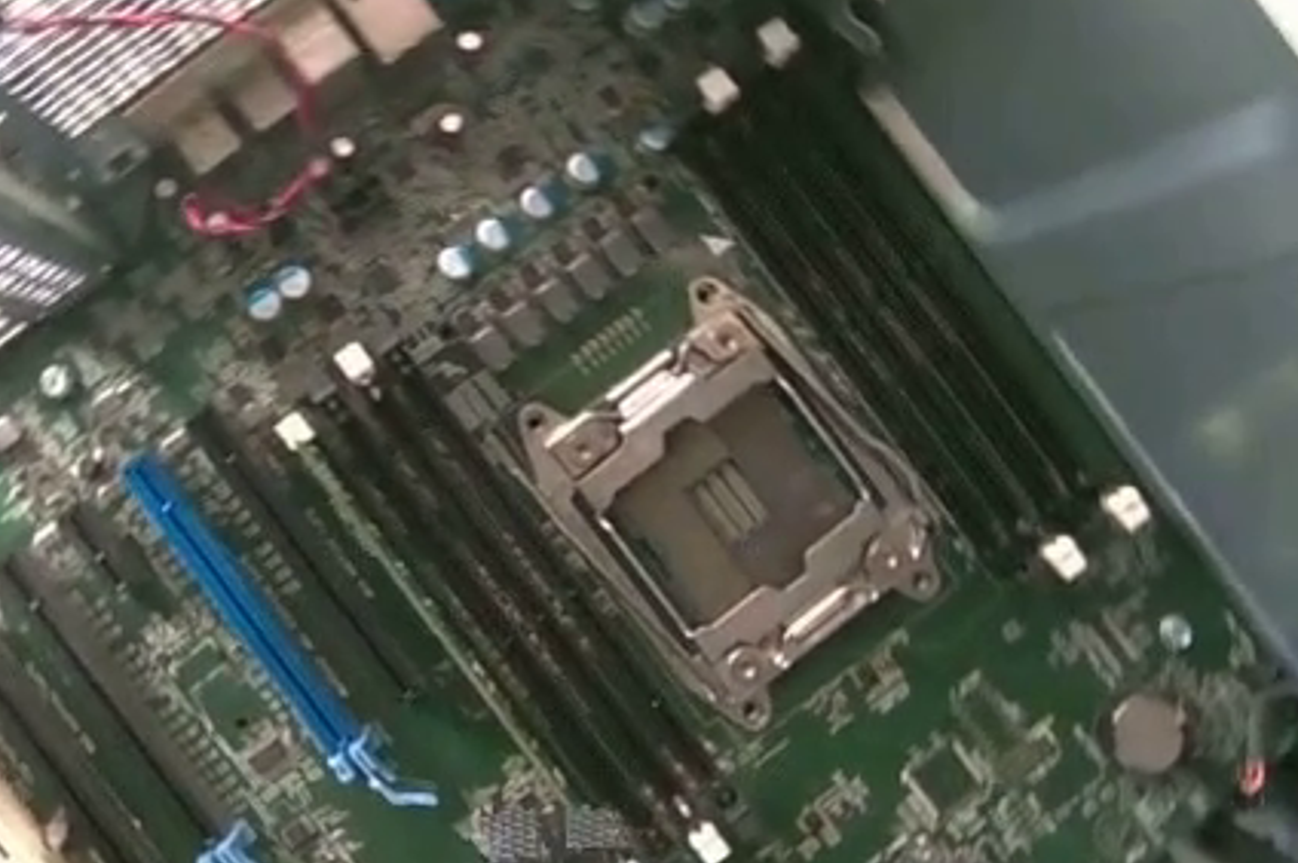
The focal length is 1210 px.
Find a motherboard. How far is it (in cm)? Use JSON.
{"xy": [598, 451], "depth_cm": 30.7}
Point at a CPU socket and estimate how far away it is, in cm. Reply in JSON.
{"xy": [748, 509], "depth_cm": 31.3}
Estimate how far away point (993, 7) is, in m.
0.246
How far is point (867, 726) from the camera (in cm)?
31.3
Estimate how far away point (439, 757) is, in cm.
31.0
